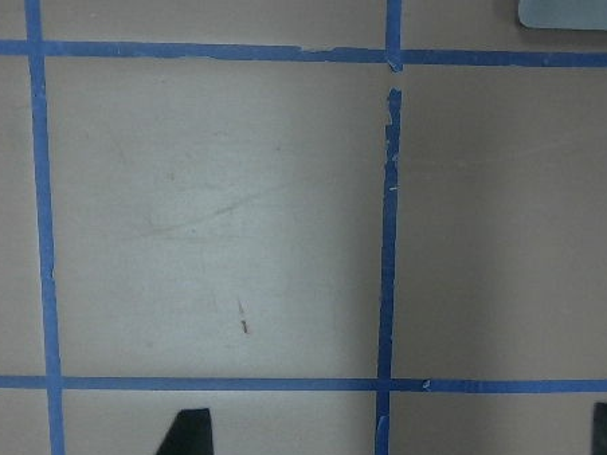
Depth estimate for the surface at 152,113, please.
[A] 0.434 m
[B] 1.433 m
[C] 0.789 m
A

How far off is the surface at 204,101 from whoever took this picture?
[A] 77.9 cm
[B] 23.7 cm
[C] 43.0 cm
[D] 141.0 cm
C

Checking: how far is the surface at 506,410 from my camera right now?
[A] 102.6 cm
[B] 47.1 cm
B

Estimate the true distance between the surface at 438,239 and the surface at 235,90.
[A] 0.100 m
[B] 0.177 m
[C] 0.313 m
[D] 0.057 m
B

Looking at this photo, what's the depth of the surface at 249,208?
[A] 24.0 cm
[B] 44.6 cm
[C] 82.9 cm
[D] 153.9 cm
B

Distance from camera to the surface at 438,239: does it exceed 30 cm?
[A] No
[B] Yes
B

